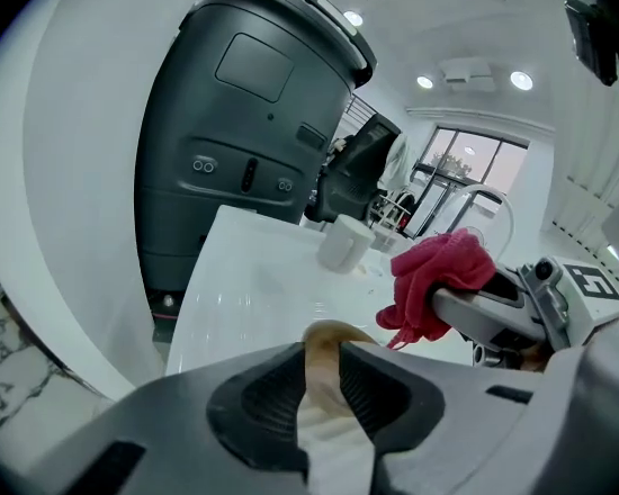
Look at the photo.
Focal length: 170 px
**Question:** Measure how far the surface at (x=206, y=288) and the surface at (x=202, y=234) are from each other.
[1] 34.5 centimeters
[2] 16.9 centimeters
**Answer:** 1

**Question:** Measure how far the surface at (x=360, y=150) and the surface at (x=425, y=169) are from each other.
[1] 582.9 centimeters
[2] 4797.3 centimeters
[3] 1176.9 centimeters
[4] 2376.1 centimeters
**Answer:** 1

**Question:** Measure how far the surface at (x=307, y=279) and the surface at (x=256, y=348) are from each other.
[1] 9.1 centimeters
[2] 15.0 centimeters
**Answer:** 2

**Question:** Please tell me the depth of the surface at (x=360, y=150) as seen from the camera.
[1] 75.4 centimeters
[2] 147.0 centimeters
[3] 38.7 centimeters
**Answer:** 1

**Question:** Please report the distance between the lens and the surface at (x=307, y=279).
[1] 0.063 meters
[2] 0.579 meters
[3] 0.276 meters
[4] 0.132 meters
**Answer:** 3

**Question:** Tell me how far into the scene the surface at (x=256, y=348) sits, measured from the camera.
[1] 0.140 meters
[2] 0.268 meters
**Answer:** 1

